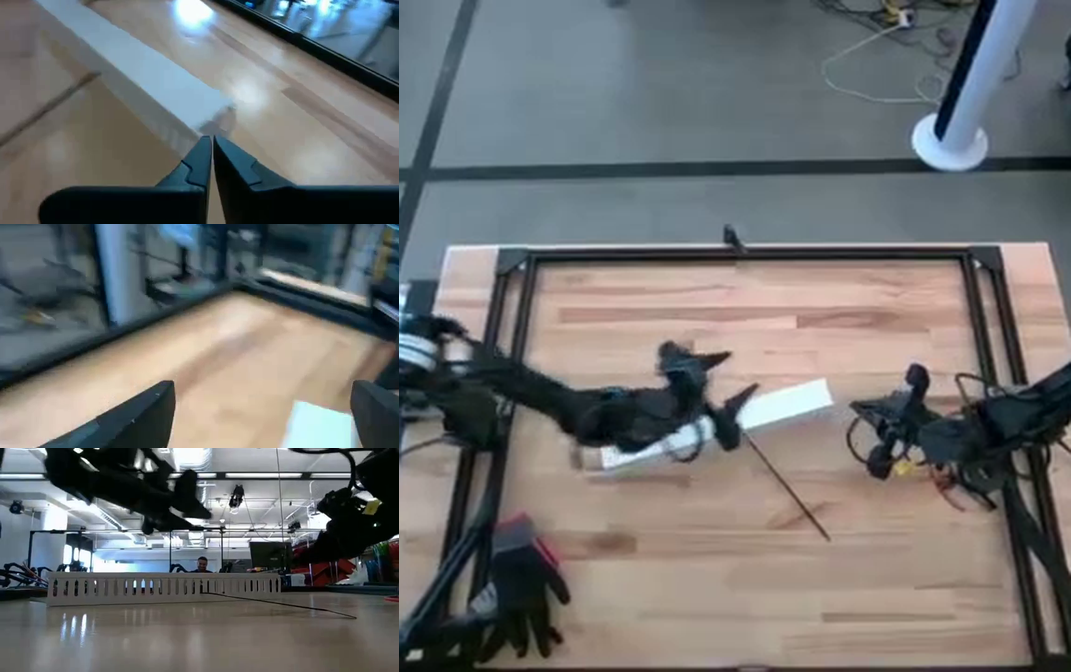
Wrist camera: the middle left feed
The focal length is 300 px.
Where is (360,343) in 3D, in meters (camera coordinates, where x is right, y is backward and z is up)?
(0.262, -0.457, -0.012)

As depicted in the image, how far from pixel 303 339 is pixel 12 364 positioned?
399 millimetres

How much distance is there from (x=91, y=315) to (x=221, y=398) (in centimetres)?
214.9

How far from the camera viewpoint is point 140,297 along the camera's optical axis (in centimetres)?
232.8

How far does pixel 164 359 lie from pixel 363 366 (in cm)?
28.1

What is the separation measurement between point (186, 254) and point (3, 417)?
88.35 inches

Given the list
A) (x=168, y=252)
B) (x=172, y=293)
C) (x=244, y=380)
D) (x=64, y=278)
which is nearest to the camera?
(x=244, y=380)

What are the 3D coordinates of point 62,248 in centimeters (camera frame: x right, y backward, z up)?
(-129.9, -303.1, 83.5)

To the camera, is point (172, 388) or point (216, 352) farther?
point (216, 352)

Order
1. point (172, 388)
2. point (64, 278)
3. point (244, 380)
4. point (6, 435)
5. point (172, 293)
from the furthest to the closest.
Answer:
1. point (64, 278)
2. point (172, 293)
3. point (244, 380)
4. point (6, 435)
5. point (172, 388)

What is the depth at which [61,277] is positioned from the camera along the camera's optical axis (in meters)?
2.81

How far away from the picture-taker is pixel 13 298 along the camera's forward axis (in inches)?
100.41

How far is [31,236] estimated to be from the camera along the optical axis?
366.2 cm

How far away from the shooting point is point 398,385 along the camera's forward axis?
0.859 feet

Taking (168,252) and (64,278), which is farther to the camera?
(168,252)

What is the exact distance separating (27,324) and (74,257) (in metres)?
1.35

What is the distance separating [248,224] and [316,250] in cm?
85.0

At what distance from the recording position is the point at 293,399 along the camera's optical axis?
34.1cm

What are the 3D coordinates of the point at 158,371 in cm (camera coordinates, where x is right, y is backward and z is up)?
(-5.1, -38.5, -4.6)

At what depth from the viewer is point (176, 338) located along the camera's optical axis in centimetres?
45.7

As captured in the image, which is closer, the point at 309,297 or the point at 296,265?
the point at 309,297

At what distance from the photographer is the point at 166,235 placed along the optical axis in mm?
1857

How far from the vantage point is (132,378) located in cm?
37.4
